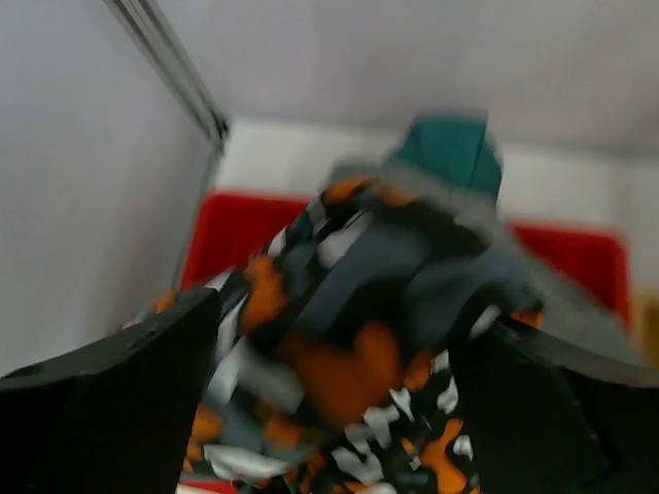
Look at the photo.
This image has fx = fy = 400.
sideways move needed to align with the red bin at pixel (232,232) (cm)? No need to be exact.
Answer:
Approximately 11 cm to the left.
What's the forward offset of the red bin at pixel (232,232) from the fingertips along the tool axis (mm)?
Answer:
Approx. 232 mm.
